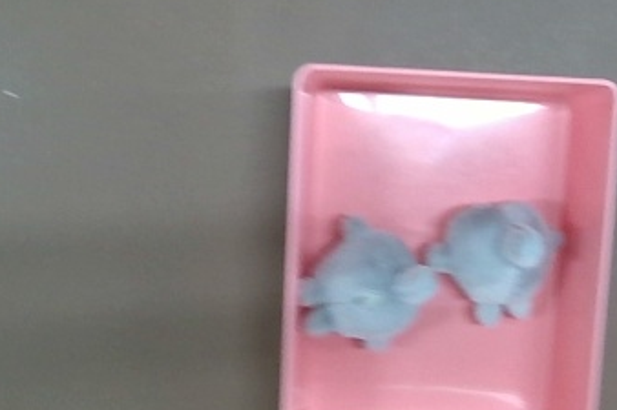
need width of the plush toy seen at (367, 290)
(Unit: mm) A rough figure will do. about 87mm
Tell me the distance from the viewpoint to the plush toy seen at (367, 290). (Unit: mm) A rough figure will do. about 559mm
What's the straight distance from the plush toy seen at (367, 290) over to the pink bin seen at (393, 148), in mm? A rough figure will do. about 133mm
How far from the camera would you say the pink bin is, in mm? A rough figure will do. about 619mm
